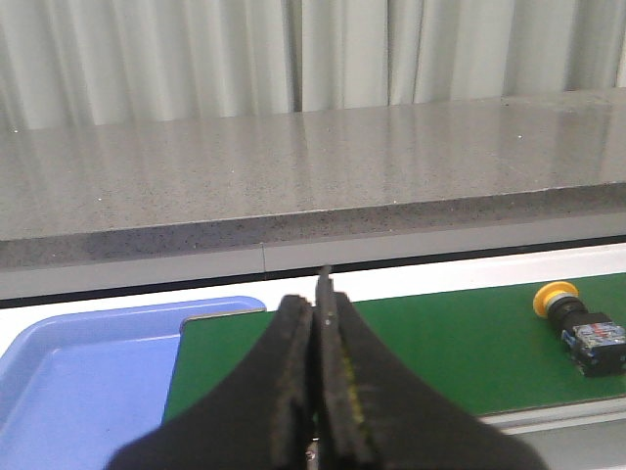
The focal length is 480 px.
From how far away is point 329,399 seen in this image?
76 mm

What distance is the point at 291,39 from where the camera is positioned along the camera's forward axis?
101.7 centimetres

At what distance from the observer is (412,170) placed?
2.313 feet

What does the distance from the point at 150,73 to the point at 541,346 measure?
903 millimetres

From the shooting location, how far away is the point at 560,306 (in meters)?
0.401

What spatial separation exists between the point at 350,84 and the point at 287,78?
5.50 inches

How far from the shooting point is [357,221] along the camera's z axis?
1.972ft

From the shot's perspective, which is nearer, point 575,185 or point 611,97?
point 575,185

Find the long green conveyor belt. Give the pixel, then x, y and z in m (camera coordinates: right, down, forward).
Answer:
(440, 348), at (0.102, 0.106, 0.388)

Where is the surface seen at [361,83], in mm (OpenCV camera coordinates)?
(105, -289, 1061)

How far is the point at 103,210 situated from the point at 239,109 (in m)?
0.508

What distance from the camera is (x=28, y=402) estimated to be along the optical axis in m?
0.437

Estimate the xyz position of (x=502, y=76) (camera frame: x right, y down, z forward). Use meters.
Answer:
(0.431, -0.316, 1.109)

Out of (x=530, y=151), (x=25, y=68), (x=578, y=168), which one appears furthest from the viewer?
(x=25, y=68)

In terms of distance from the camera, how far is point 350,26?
1.004 m

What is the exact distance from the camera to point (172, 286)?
0.609 m

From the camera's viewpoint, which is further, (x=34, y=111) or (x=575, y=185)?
(x=34, y=111)

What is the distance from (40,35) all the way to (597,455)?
42.58 inches
